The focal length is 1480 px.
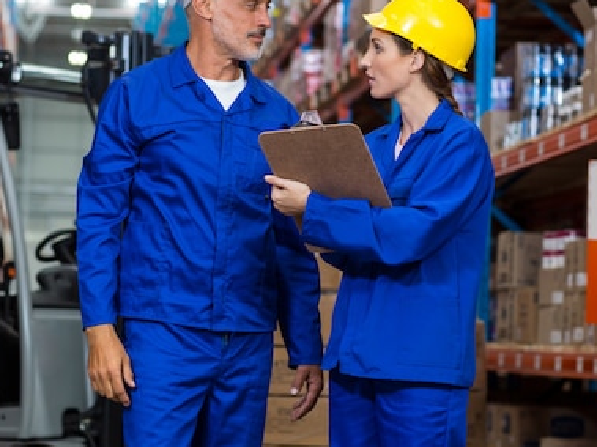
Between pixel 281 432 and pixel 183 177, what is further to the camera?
pixel 281 432

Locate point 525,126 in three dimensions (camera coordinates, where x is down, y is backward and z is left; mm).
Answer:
(-483, -7385, -1128)

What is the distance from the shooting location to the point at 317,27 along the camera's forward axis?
1351cm

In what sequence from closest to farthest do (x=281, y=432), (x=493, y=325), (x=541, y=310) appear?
(x=281, y=432), (x=541, y=310), (x=493, y=325)

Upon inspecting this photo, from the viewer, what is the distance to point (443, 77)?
11.4 feet

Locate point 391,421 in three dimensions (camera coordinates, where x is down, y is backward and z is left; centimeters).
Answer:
(43, -326, -20)

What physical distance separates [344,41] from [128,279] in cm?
728

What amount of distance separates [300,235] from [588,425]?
4.15 m

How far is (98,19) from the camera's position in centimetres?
3750

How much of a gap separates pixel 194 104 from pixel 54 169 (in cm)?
3542

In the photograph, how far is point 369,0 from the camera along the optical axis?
9.25 m

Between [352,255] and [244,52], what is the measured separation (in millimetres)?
666

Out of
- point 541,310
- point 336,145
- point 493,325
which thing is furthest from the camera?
point 493,325

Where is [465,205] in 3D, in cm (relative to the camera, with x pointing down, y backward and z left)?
(-4, -327, -37)

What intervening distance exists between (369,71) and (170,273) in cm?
67

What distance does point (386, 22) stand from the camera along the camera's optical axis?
3449 mm

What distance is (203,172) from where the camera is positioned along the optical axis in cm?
357

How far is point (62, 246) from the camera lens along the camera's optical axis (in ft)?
20.7

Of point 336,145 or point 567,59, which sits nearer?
point 336,145

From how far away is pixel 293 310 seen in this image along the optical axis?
3.78 meters

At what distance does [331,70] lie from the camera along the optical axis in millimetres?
10841

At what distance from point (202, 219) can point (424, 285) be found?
0.59 metres

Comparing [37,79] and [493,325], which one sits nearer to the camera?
[37,79]
